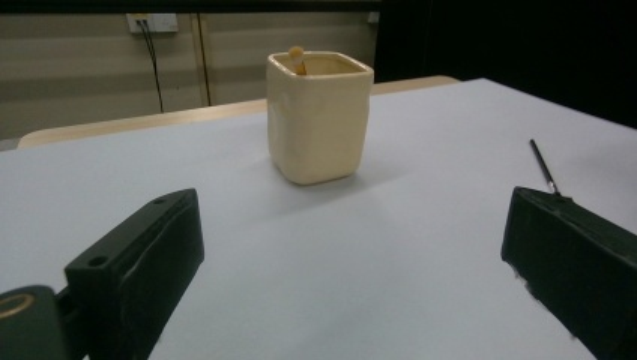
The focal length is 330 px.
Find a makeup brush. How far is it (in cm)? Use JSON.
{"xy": [295, 51], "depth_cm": 24.2}
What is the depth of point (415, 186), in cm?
33.7
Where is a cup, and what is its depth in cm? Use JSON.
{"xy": [317, 101], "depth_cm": 27.0}
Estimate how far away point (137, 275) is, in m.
0.062
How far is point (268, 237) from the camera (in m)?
0.262
